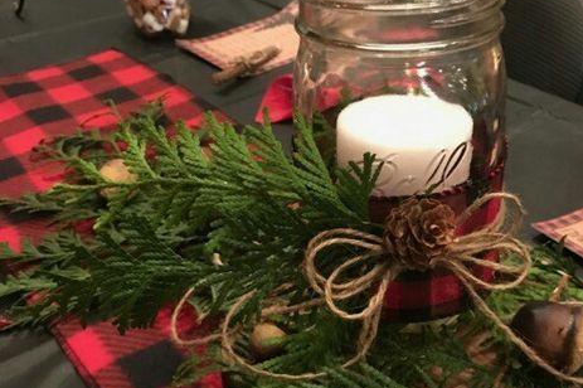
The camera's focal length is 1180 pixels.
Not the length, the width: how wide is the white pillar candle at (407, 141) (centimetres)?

6 centimetres

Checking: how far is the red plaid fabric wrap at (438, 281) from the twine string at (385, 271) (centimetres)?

3 centimetres

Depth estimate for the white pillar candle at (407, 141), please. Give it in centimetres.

53 centimetres

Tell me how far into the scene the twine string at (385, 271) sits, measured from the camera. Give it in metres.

0.52 metres

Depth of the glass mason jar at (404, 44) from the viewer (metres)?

0.54 metres

